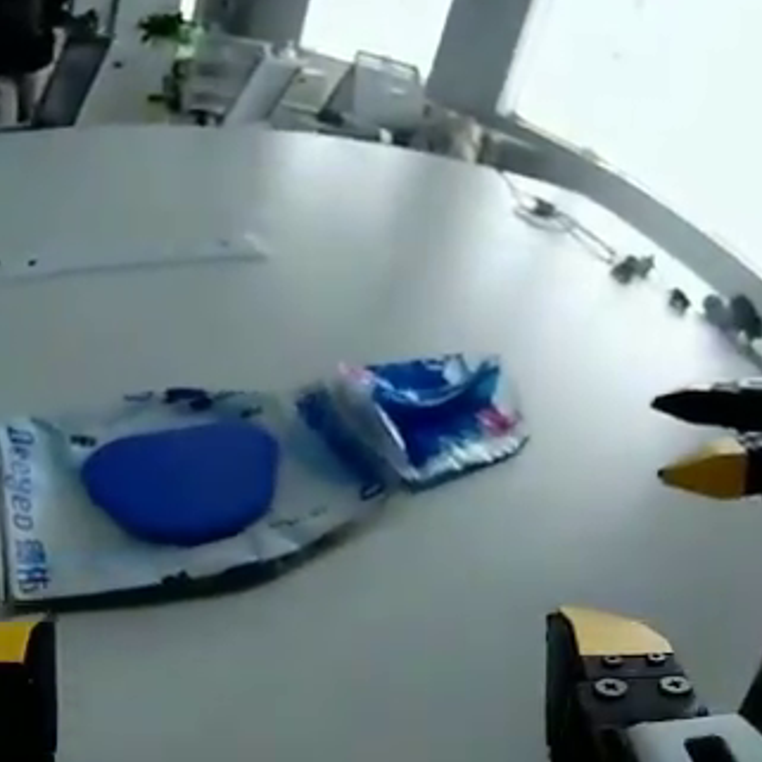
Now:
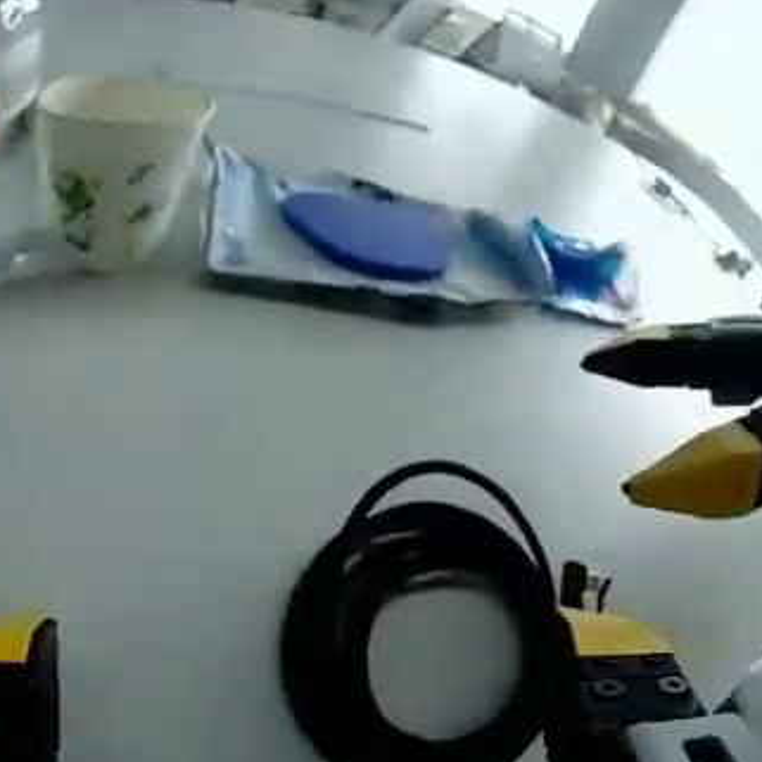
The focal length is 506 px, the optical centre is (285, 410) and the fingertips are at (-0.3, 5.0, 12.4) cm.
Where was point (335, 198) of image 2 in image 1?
[144, 436]
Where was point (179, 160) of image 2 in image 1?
out of view
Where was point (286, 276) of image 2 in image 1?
[89, 587]
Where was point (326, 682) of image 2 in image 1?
out of view
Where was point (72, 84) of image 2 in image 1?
out of view
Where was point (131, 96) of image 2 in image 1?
out of view
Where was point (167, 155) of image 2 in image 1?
out of view
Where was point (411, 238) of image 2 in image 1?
[231, 469]
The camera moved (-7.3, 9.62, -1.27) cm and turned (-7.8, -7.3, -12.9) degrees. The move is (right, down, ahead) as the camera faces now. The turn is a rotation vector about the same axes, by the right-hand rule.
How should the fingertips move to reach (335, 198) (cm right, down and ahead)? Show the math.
Match in image 1: (144, 436)
Lens distortion: too large to triangulate
Depth: about 29.3 cm
Right of the camera: about 3.1 cm
Down from the camera: about -13.2 cm
From the fingertips = (right, down, depth) - fingertips = (3.1, -13.2, 29.3) - (-0.3, 5.0, 12.4) = (3.4, -18.2, 16.9) cm
Is that point where the fingertips would close? no
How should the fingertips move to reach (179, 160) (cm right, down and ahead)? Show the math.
Match in image 1: out of view, so can't triangulate
Depth: about 18.5 cm
Right of the camera: about -4.3 cm
Down from the camera: about -10.2 cm
From the fingertips = (right, down, depth) - fingertips = (-4.3, -10.2, 18.5) - (-0.3, 5.0, 12.4) = (-4.0, -15.2, 6.1) cm
Is that point where the fingertips would close? no
